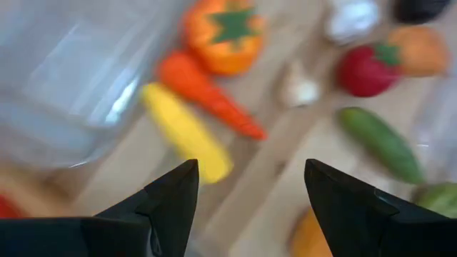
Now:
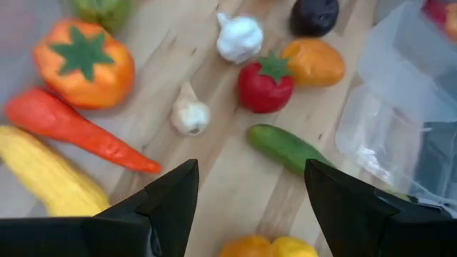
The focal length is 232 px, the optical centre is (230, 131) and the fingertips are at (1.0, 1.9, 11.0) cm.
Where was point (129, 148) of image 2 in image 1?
[242, 114]
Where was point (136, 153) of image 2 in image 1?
[247, 120]
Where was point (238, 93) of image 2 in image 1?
[336, 74]
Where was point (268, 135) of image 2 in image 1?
[360, 119]
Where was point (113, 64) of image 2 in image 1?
[254, 38]
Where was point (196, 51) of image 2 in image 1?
[303, 29]
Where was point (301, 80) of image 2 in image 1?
[405, 68]
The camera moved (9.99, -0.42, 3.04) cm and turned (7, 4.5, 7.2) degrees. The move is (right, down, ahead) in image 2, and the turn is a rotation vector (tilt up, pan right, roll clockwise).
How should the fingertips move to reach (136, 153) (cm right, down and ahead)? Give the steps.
Match in image 1: (247, 120)
Lens distortion: small
Corrected for the turn = (247, 120) rotated by (-7, -4.5, -7.2) degrees = (229, 147)
Shift in x = 229 − 136 = 93 px
Pixels from centre = 229 − 230 = -1 px
Depth = (focal length × move right − pixels from centre × move ahead) ÷ shift = (232 × 9.99 − (-1) × 3.04) ÷ 93 = (2317.68 − (-3.04)) ÷ 93 = 2320.72 ÷ 93 = 25.0 cm
Right of the camera = (x − centre x) × depth ÷ focal length = (136 − 230) × 25.0 ÷ 232 = -10.1 cm
Down from the camera = (y − centre y) × depth ÷ focal length = (153 − 131) × 25.0 ÷ 232 = 2.4 cm
From the fingertips = (right, down, depth) − fingertips = (-10.1, 2.4, 25.0) − (1.0, 1.9, 11.0) = (-11.1, 0.5, 14.0) cm
Is that point where the fingertips would close? no
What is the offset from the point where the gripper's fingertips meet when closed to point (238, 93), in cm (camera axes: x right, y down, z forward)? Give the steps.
Match in image 1: (336, 74)
Lens distortion: small
Corrected for the turn = (336, 74) rotated by (-7, -4.5, -7.2) degrees = (307, 94)
Shift in x = 307 − 238 = 69 px
Pixels from centre = 307 − 230 = 77 px
Depth = (focal length × move right − pixels from centre × move ahead) ÷ shift = (232 × 9.99 − 77 × 3.04) ÷ 69 = (2317.68 − 234.08) ÷ 69 = 2083.6 ÷ 69 = 30.2 cm
Right of the camera = (x − centre x) × depth ÷ focal length = (238 − 230) × 30.2 ÷ 232 = 1.0 cm
Down from the camera = (y − centre y) × depth ÷ focal length = (93 − 131) × 30.2 ÷ 232 = -4.9 cm
From the fingertips = (right, down, depth) − fingertips = (1.0, -4.9, 30.2) − (1.0, 1.9, 11.0) = (0.0, -6.8, 19.2) cm
Is that point where the fingertips would close? no
